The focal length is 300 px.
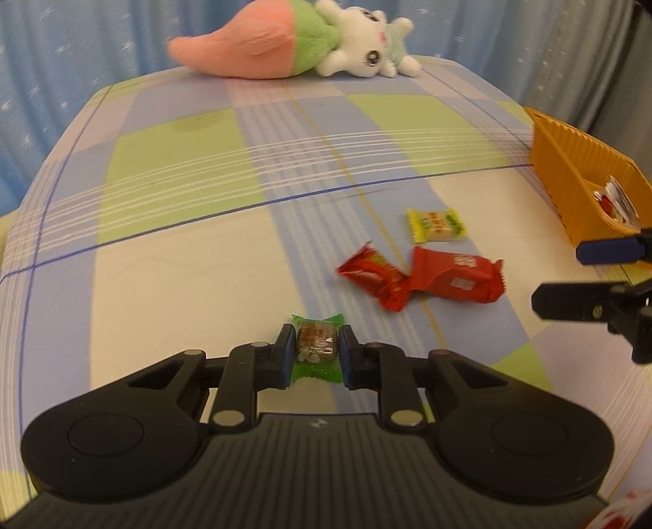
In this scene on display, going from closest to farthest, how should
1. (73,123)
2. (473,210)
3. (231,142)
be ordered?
(473,210), (231,142), (73,123)

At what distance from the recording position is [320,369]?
0.148 metres

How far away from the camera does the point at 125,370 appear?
0.152 m

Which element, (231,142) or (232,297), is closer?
(232,297)

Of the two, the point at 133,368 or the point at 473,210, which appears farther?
the point at 473,210

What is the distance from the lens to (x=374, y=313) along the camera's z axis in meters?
0.187

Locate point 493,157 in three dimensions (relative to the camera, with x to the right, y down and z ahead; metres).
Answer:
(0.211, -0.122, 0.311)

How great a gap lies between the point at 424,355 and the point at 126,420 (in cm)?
16.3

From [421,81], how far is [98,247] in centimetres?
51.5

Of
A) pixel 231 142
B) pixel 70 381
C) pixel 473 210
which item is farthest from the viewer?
pixel 231 142

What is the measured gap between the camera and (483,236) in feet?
0.766

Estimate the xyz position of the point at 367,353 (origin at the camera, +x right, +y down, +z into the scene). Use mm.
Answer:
(18, 34, 104)

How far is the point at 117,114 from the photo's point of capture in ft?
1.097

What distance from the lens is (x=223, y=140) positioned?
28.6cm

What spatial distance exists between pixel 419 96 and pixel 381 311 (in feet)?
1.164

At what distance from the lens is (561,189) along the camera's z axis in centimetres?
24.8

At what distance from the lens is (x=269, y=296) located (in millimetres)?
190

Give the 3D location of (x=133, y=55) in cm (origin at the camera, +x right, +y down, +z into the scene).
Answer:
(-36.9, -40.4, 42.3)

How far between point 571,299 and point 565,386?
112 millimetres

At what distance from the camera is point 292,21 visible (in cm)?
30.2

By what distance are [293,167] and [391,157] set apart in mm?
99

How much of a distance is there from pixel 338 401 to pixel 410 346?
5.6cm

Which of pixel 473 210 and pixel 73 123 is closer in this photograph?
pixel 473 210
